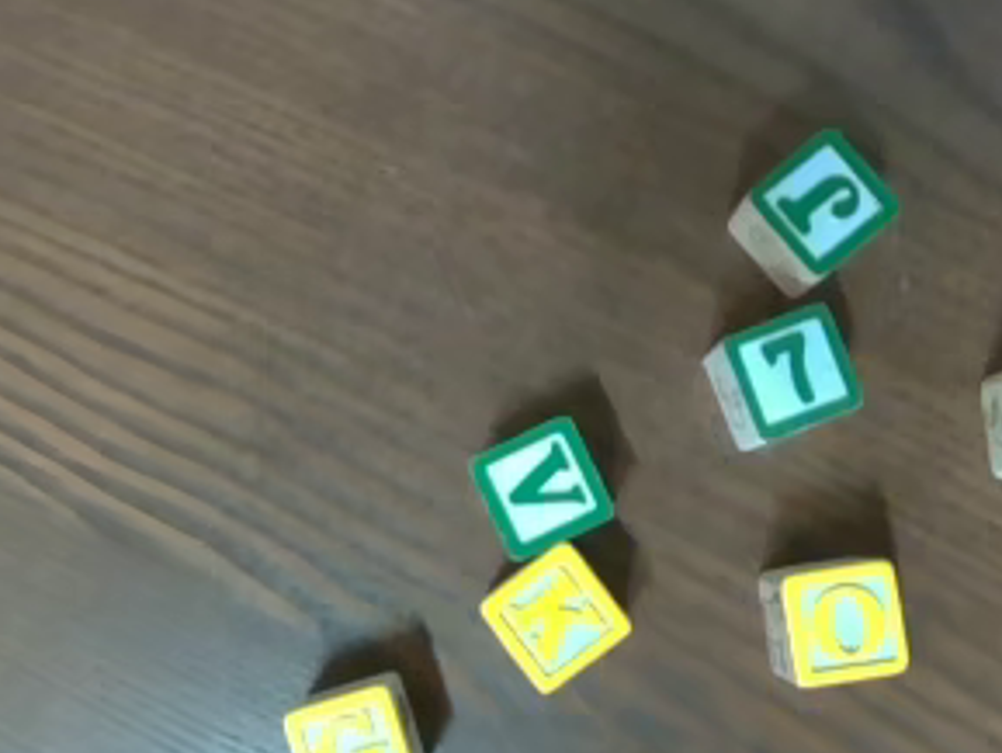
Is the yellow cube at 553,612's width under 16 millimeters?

No

